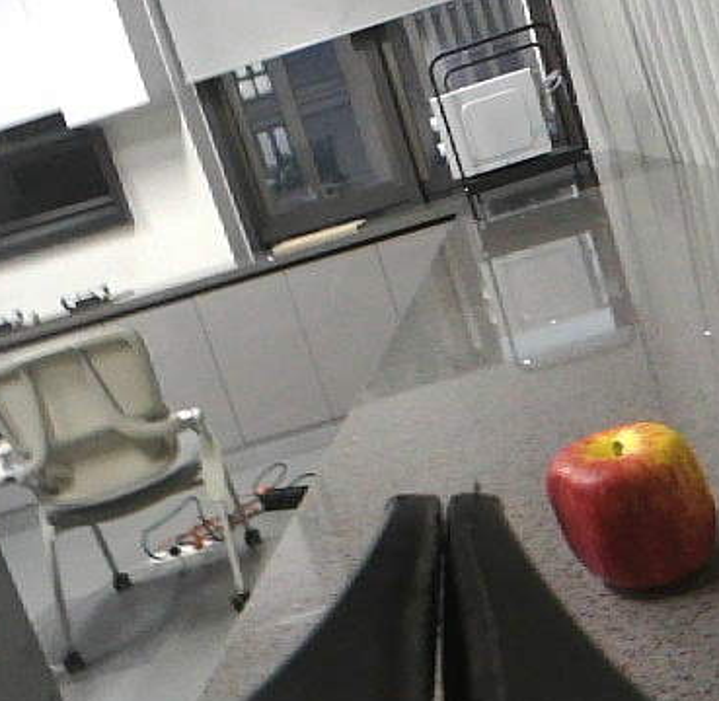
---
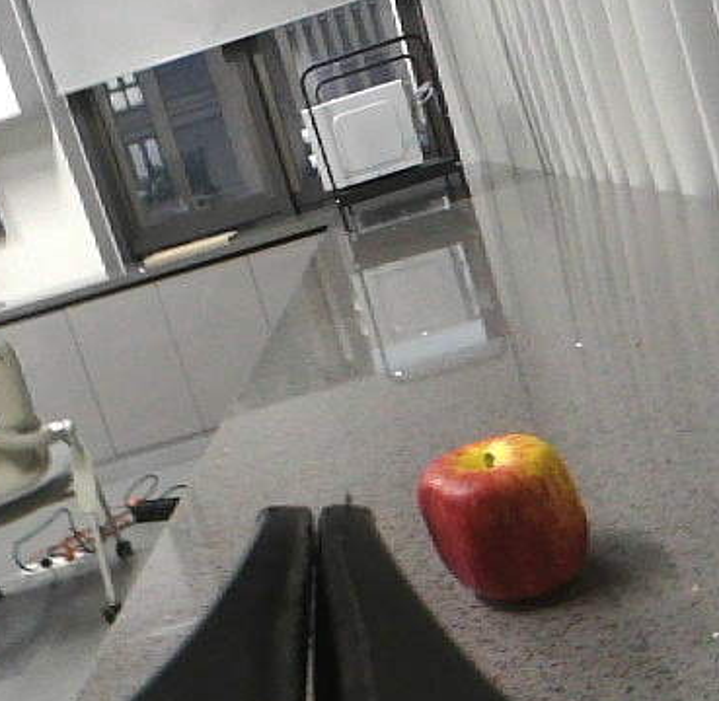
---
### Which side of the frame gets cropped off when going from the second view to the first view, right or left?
right

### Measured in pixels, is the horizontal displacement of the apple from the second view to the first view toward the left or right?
right

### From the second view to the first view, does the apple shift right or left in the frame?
right

